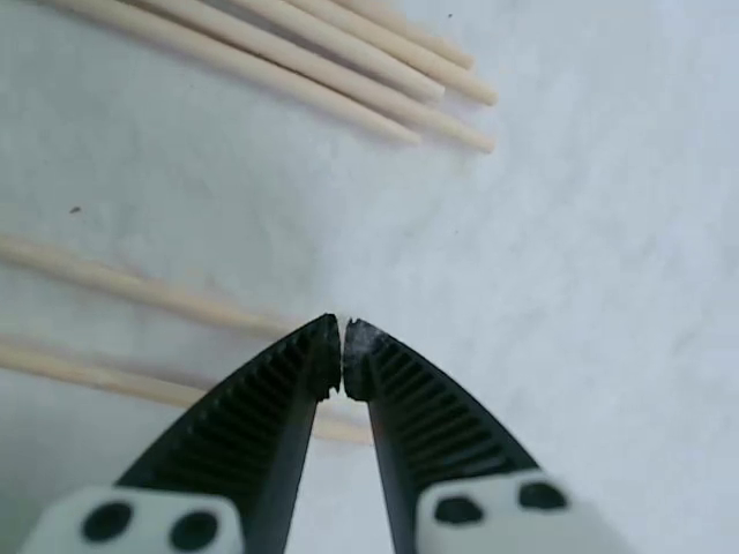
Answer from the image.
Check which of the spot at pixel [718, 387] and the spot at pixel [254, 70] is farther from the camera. The spot at pixel [718, 387].
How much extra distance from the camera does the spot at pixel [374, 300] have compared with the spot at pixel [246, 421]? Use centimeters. Around 5.6 centimetres.
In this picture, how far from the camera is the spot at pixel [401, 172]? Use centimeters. Around 15.3 centimetres.
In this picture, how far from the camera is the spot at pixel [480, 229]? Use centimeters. Around 15.9 centimetres.
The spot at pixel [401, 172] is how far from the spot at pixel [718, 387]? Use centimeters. Around 13.1 centimetres.
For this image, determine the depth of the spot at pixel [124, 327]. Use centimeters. Around 14.5 centimetres.
